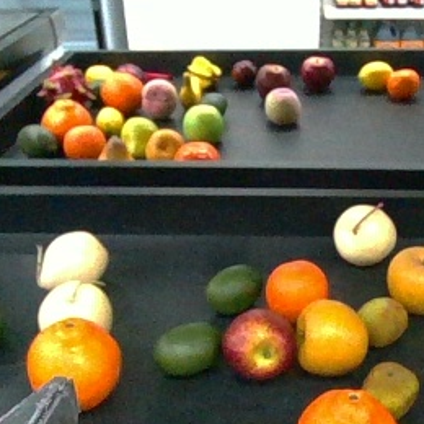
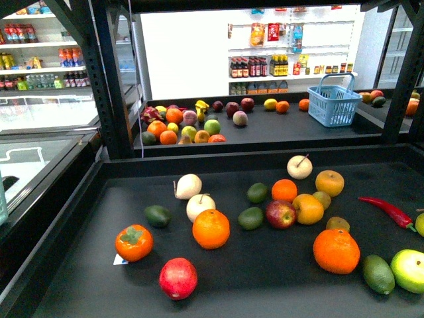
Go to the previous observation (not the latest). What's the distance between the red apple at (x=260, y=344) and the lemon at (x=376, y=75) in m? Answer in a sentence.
The actual distance between the red apple at (x=260, y=344) and the lemon at (x=376, y=75) is close to 1.2 metres.
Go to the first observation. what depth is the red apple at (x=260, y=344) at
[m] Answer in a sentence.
The distance from the camera to the red apple at (x=260, y=344) is 0.7 metres.
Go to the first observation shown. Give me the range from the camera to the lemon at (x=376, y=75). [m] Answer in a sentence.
The estimated depth of the lemon at (x=376, y=75) from the camera is 1.7 metres.
